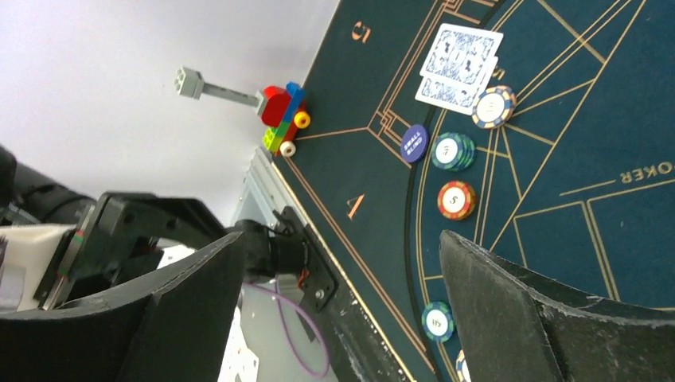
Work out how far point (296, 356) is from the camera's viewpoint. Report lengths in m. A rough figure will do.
0.58
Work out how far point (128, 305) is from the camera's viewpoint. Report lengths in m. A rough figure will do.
0.07
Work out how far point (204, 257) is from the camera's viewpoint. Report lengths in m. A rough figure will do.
0.11
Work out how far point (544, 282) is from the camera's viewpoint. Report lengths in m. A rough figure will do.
0.09
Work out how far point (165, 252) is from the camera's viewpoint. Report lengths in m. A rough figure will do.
0.28
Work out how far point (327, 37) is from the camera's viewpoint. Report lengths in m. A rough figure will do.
0.61
